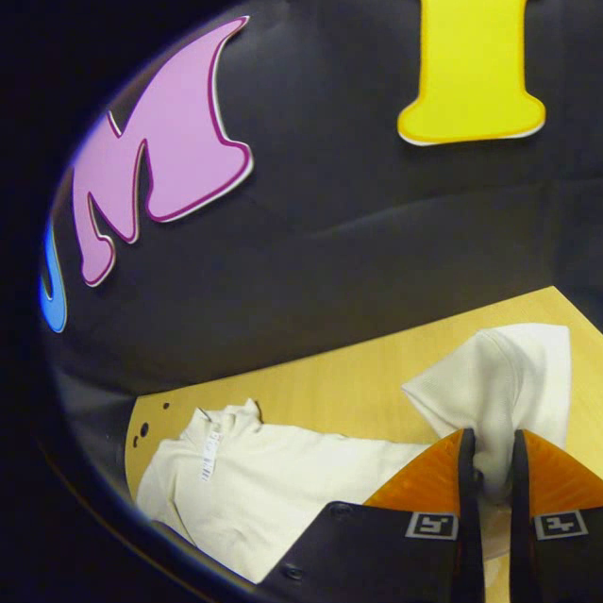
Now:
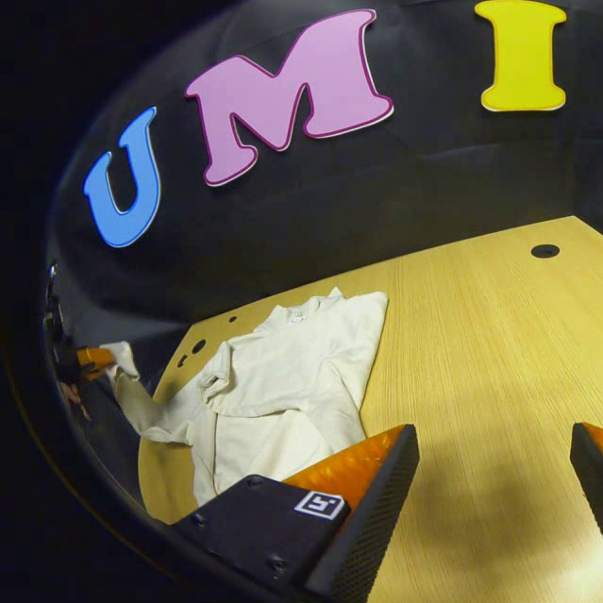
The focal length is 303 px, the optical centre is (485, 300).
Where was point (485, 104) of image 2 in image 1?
[405, 134]
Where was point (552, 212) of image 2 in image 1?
[524, 284]
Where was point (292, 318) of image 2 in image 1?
[210, 431]
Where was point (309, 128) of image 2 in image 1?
[152, 209]
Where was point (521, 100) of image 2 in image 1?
[468, 123]
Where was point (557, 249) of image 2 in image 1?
hidden
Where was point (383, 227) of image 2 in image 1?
[287, 326]
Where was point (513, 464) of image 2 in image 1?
out of view
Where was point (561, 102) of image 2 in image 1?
[537, 122]
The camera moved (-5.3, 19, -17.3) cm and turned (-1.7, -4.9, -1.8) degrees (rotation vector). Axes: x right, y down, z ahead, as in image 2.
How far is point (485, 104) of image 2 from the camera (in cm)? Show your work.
In image 1: (405, 134)
Lens distortion: too large to triangulate
Estimated depth ≈ 43.1 cm
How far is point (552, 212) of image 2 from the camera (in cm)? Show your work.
In image 1: (524, 284)
Lens distortion: too large to triangulate
Estimated depth ≈ 65.5 cm
